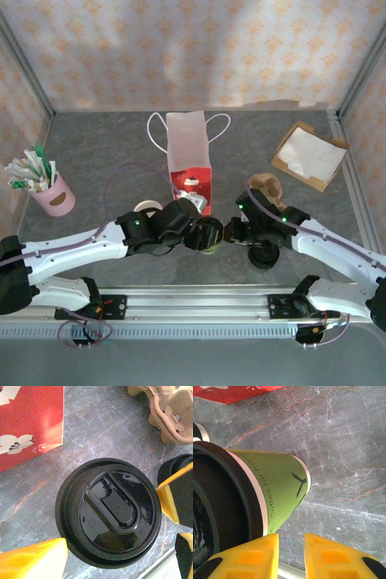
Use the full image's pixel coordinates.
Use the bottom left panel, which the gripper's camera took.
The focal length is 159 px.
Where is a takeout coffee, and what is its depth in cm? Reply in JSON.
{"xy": [108, 512], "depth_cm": 12.1}
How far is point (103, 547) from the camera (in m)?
0.12
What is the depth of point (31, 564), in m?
0.06
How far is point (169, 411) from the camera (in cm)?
30.9
